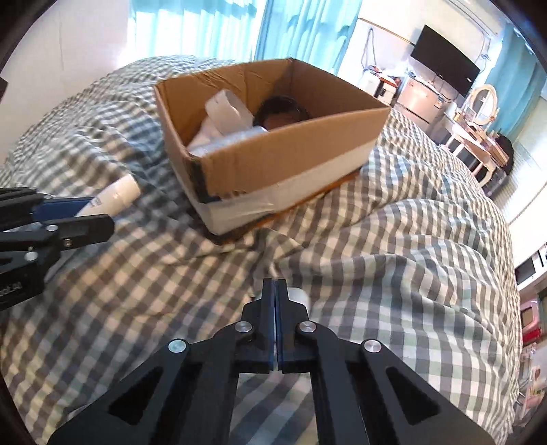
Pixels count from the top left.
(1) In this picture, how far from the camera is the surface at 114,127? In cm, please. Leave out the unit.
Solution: 19.4
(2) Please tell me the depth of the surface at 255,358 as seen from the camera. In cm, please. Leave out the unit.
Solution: 6.5
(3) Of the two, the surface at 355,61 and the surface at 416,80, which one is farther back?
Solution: surface at 355,61
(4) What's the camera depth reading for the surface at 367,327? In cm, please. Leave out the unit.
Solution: 12.1
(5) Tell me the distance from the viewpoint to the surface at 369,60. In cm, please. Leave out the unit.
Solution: 136.2
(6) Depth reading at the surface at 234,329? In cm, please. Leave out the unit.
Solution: 7.7
